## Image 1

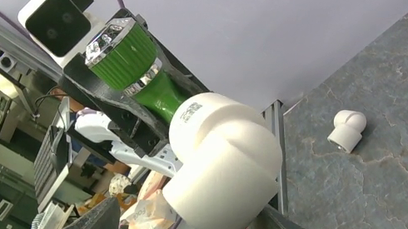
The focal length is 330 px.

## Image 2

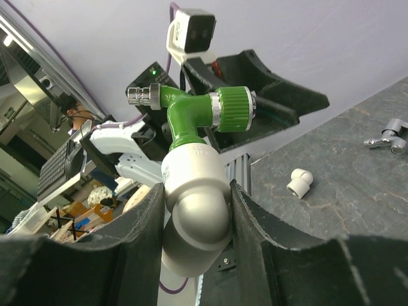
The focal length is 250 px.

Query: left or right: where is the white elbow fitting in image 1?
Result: right
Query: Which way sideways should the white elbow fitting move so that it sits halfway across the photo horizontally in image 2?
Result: left
